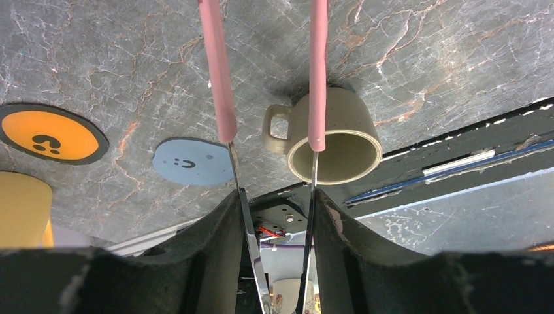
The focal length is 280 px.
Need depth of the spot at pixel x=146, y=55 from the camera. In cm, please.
The camera is 18.9 cm from the spot at pixel x=146, y=55.
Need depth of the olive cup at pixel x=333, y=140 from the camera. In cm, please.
The camera is 23.6 cm from the olive cup at pixel x=333, y=140.
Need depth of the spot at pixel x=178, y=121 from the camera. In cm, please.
The camera is 24.0 cm from the spot at pixel x=178, y=121.
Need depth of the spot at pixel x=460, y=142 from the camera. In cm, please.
The camera is 27.2 cm from the spot at pixel x=460, y=142.
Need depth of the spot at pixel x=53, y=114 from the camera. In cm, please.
The camera is 22.8 cm from the spot at pixel x=53, y=114.
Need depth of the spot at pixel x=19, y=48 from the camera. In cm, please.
The camera is 18.2 cm from the spot at pixel x=19, y=48.
